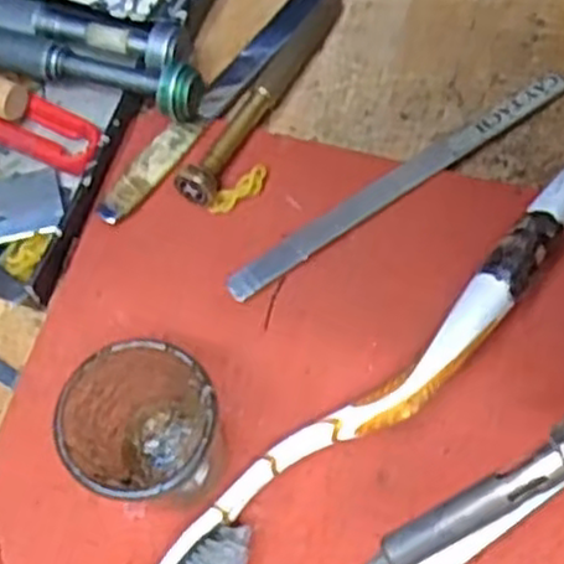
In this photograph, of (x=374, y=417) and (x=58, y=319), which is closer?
(x=374, y=417)

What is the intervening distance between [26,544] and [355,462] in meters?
0.091

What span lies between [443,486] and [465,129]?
116 mm

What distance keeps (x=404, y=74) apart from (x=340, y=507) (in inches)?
5.68

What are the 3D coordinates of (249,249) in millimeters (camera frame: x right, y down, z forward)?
(-10, -10, 265)

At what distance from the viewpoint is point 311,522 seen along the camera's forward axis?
0.755ft

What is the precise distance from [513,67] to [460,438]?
0.424 feet

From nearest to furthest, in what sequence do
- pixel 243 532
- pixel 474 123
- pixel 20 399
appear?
pixel 243 532 → pixel 20 399 → pixel 474 123

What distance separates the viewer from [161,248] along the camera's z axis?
0.870ft

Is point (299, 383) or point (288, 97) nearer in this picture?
point (299, 383)

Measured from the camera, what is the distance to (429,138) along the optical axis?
0.923 ft

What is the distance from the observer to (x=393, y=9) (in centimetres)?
30.2

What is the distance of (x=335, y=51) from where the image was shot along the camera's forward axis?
11.69 inches

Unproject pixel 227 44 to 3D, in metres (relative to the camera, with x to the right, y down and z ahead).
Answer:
(-0.019, -0.081, 0.299)

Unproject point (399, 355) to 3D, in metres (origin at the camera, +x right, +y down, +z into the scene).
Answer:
(0.034, 0.021, 0.247)

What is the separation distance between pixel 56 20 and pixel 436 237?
140 millimetres

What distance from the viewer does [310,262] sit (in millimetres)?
259

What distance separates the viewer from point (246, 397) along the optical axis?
0.245 meters

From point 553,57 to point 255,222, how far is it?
116 millimetres

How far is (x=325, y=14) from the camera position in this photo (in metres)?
0.300

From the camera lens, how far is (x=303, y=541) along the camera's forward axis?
22.8 centimetres

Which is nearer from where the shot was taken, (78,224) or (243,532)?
(243,532)

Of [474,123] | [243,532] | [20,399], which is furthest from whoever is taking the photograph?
[474,123]
